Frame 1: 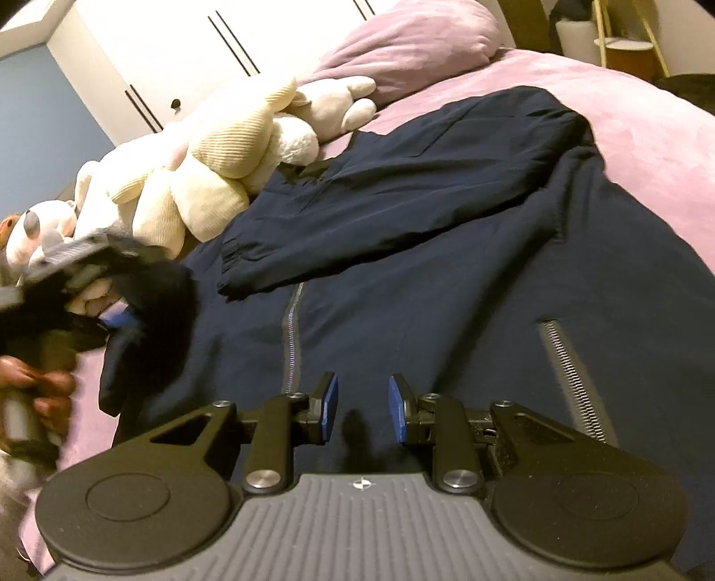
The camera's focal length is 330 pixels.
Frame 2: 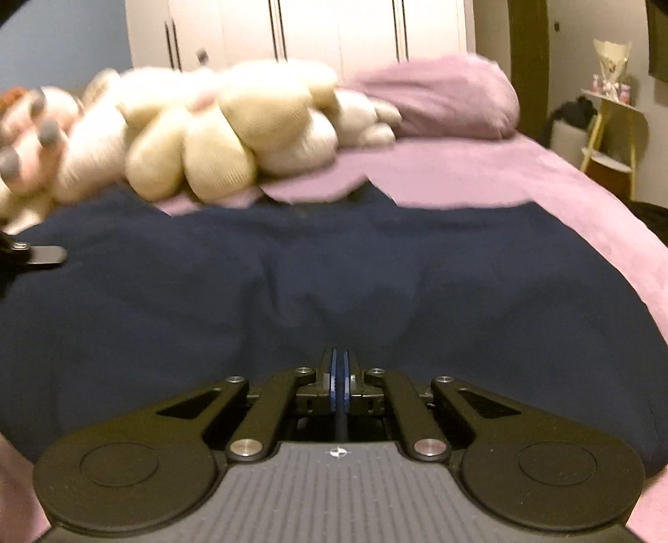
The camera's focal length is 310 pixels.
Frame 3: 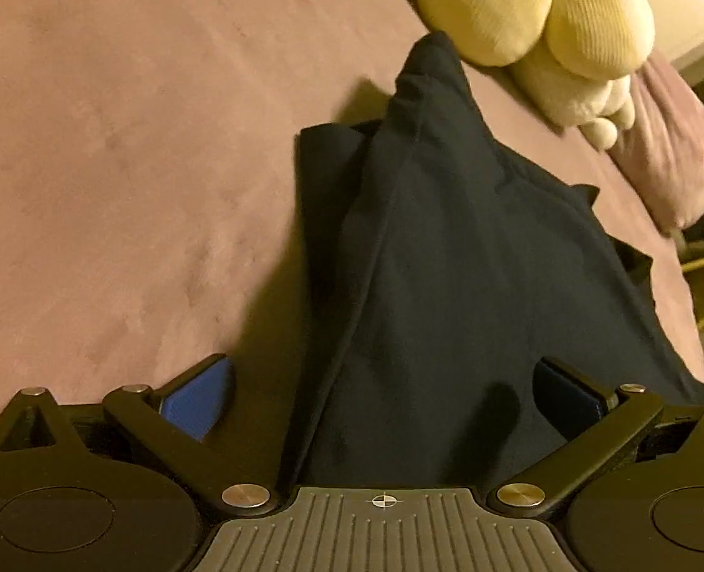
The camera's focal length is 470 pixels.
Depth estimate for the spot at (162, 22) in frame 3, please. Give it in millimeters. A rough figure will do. 177mm
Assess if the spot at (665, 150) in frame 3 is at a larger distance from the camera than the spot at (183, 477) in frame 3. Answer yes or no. Yes
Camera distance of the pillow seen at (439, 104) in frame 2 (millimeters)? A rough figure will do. 655mm
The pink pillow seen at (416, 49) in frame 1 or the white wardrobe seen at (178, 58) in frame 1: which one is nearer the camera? The pink pillow
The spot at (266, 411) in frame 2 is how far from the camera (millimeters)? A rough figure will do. 71mm
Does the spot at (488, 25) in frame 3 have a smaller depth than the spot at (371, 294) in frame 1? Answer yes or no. No
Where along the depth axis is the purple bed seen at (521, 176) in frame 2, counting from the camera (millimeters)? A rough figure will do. 475mm
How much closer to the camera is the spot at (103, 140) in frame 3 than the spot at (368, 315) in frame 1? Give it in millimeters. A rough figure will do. 77mm
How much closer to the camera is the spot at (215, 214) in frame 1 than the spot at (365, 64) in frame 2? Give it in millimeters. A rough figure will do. 1122mm
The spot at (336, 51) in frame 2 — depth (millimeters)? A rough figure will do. 1621mm
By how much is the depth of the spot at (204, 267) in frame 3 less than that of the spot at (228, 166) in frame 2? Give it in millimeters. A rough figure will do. 362mm
